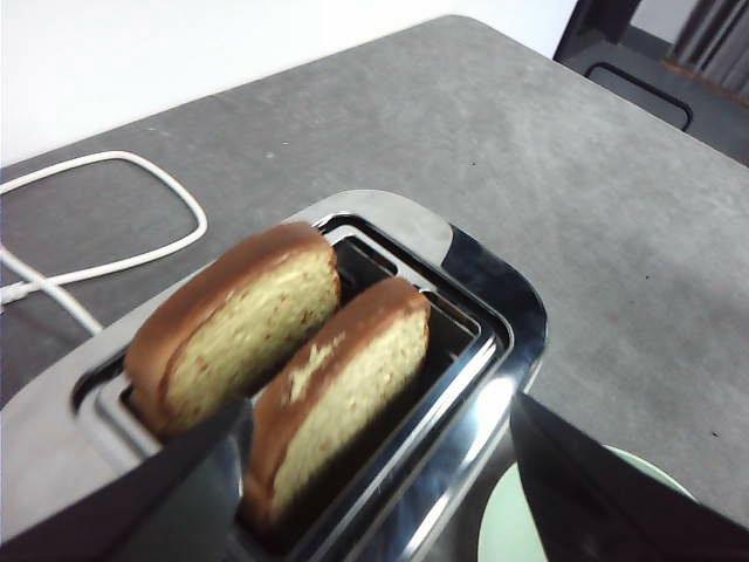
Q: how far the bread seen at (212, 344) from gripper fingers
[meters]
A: about 0.107 m
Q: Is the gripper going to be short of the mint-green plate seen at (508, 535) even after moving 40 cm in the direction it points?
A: nope
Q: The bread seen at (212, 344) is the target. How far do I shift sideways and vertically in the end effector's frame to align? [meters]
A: 0.067 m left / 0.024 m down
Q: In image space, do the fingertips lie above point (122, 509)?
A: yep
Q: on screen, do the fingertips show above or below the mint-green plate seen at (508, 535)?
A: above
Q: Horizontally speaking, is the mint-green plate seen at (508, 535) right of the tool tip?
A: yep
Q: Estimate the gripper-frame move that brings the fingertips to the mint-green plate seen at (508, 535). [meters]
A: 0.089 m right / 0.235 m down / 0.191 m forward
